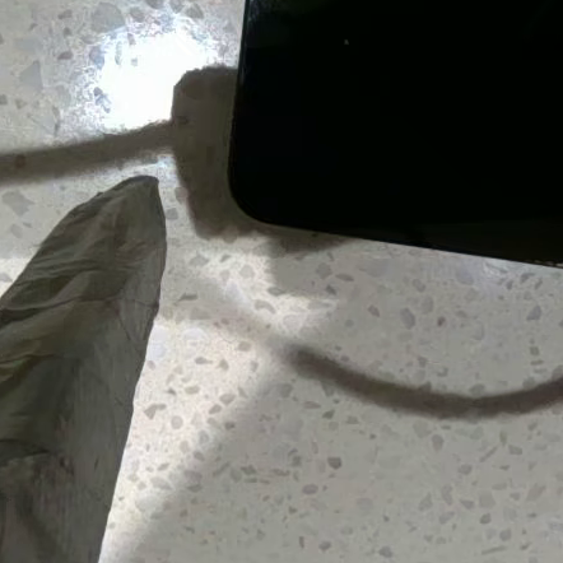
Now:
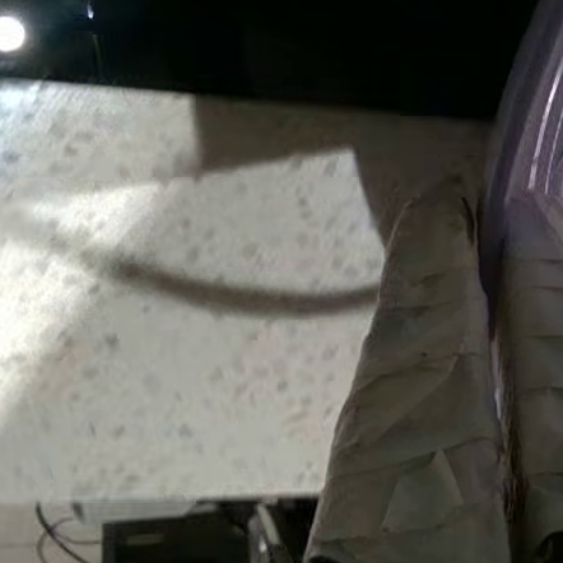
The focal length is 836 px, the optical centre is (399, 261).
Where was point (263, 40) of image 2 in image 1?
[527, 205]
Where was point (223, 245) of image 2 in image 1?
[454, 384]
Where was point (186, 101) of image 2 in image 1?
[443, 253]
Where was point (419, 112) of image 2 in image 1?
out of view
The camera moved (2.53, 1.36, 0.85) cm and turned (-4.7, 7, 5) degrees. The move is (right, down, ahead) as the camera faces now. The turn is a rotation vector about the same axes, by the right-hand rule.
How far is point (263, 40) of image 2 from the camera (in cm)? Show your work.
In image 1: (527, 205)
Lens distortion: small
Without the rotation = (527, 205) rotated by (4.7, -7, -5) degrees = (416, 130)
Shift in x = 416 − 263 = 153 px
Pixels from centre = 416 − 399 = 17 px
Depth = (focal length × move right − pixels from centre × move ahead) ÷ shift = (836 × 2.53 − 17 × 0.85) ÷ 153 = (2115.08 − 14.45) ÷ 153 = 2100.63 ÷ 153 = 13.7 cm
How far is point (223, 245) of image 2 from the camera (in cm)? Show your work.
In image 1: (454, 384)
Lens distortion: small
Without the rotation = (454, 384) rotated by (4.7, -7, -5) degrees = (359, 314)
Shift in x = 359 − 223 = 136 px
Pixels from centre = 359 − 399 = -40 px
Depth = (focal length × move right − pixels from centre × move ahead) ÷ shift = (836 × 2.53 − (-40) × 0.85) ÷ 136 = (2115.08 − (-34)) ÷ 136 = 2149.08 ÷ 136 = 15.8 cm
